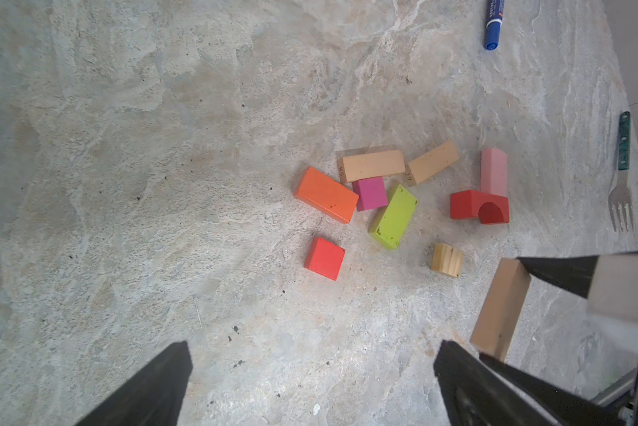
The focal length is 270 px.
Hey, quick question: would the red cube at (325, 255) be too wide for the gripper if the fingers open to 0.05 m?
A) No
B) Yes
A) No
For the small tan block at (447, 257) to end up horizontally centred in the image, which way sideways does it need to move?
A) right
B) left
B) left
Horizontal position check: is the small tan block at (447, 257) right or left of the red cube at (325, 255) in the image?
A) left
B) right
B) right
